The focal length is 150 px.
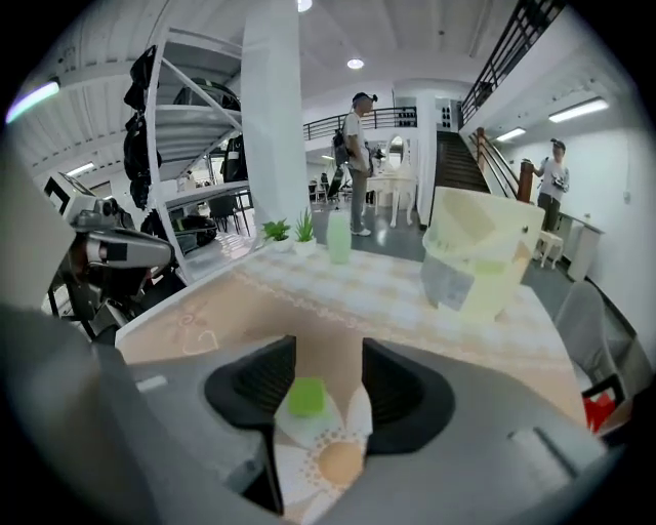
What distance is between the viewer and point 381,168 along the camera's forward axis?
245.4 centimetres

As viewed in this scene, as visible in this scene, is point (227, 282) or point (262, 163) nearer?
point (227, 282)

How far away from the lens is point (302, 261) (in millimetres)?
403

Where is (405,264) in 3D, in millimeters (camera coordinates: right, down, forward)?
(185, 2, 360)

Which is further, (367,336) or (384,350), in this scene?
(367,336)

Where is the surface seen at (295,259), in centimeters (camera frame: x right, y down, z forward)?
(-9.5, -0.9, 41.5)

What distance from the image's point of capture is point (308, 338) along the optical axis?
0.199 meters

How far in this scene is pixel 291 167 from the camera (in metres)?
0.693

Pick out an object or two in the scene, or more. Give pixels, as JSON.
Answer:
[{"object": "small green block", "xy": [305, 397]}]

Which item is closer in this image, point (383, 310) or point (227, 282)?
point (383, 310)

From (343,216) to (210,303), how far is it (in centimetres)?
33.8

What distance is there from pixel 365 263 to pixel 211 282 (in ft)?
1.285

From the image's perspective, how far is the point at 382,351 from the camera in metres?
0.079

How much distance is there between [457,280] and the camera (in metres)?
0.181

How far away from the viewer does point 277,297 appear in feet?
0.916

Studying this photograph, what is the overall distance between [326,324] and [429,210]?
250.2 centimetres

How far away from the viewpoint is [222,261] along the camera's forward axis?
2.550 ft

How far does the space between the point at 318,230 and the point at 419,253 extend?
1531mm
